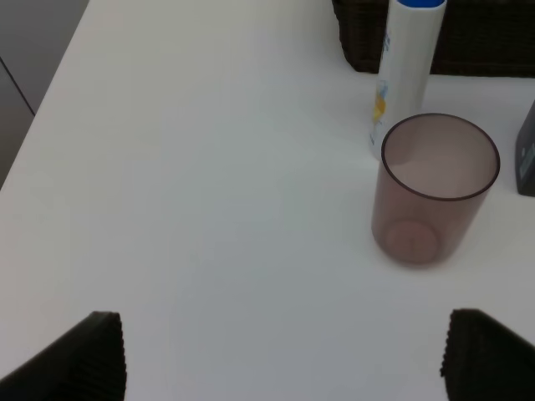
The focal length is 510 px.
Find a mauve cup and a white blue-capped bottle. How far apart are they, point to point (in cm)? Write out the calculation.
Mauve cup: pixel (434, 188), depth ≈ 36.1 cm
White blue-capped bottle: pixel (405, 66), depth ≈ 34.2 cm
Gap across the image ≈ 8.5 cm
Depth gap = 36.1 - 34.2 = 1.9 cm
Total distance = √(gap across the image² + depth gap²) = √(8.5² + 1.9²) = 8.7 cm
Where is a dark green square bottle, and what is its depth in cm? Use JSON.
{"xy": [527, 154], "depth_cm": 38.3}
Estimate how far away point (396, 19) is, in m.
0.32
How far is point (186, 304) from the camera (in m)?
0.35
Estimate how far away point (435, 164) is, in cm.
34.5
